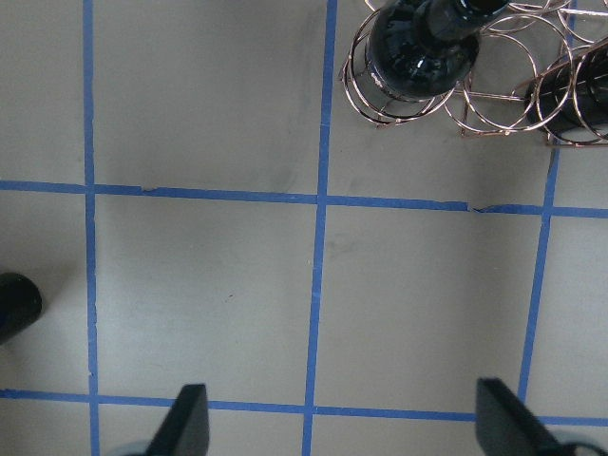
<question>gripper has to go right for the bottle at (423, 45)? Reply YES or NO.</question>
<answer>YES</answer>
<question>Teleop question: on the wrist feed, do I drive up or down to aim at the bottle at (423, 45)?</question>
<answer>up</answer>
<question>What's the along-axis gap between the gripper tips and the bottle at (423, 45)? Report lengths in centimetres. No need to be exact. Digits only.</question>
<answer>12</answer>
